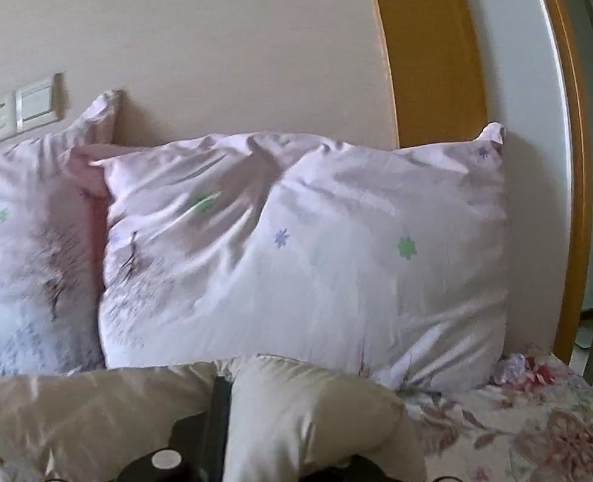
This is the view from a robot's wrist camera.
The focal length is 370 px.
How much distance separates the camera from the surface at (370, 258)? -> Roughly 36.7 centimeters from the viewpoint.
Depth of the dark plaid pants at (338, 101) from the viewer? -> I'd need a view that shows the dark plaid pants, and this one doesn't.
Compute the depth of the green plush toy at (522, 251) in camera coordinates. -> I can't see the green plush toy here.
